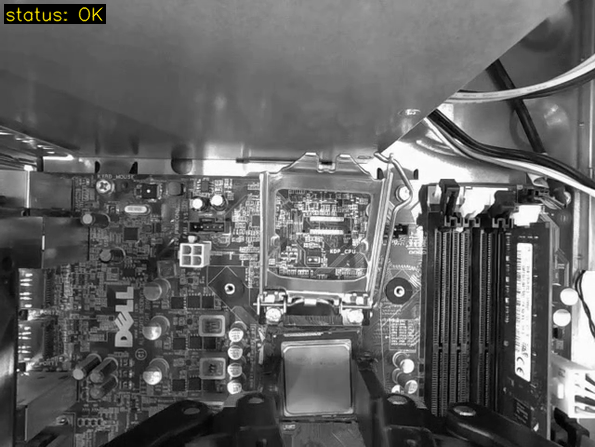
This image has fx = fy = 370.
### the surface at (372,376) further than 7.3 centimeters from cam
yes

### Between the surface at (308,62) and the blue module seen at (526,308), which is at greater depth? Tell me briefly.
The blue module seen at (526,308), by depth.

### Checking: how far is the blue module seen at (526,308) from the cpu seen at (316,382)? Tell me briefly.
The distance is about 9.0 centimeters.

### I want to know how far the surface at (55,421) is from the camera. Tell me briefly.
Roughly 15.8 centimeters from the viewpoint.

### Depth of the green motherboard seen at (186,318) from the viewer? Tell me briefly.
Depth: 16.2 centimeters.

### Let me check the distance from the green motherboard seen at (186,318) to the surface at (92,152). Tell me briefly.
approx 8.2 centimeters

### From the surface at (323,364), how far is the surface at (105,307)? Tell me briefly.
approx 9.9 centimeters

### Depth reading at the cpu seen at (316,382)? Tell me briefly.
About 15.6 centimeters.

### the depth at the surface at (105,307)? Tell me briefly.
It's roughly 16.2 centimeters from the lens.

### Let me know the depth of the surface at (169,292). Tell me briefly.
16.3 centimeters from the camera.

